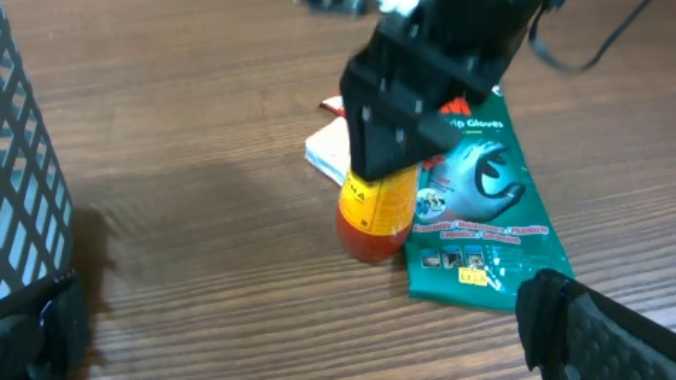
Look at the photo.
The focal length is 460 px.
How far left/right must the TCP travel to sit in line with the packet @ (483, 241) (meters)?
right by 0.143 m
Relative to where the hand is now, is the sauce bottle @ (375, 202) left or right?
right
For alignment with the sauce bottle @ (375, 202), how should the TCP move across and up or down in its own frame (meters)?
right by 0.047 m / down by 0.118 m
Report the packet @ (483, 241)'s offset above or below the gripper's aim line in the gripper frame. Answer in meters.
down by 0.177 m
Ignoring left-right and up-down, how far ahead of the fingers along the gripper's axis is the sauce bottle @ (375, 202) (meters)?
0.202 m
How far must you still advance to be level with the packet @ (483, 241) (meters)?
0.229 m
